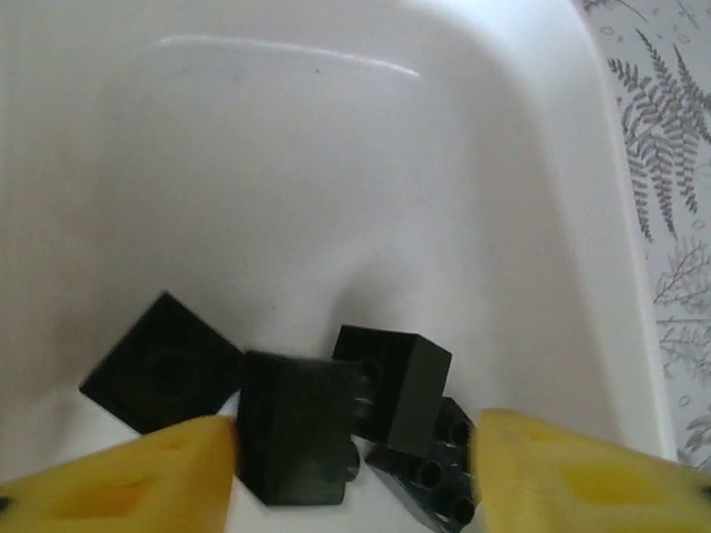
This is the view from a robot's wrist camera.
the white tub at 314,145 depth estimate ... 18.2 centimetres.
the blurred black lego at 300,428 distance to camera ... 10.3 centimetres.
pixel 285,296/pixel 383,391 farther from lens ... Pixel 285,296.
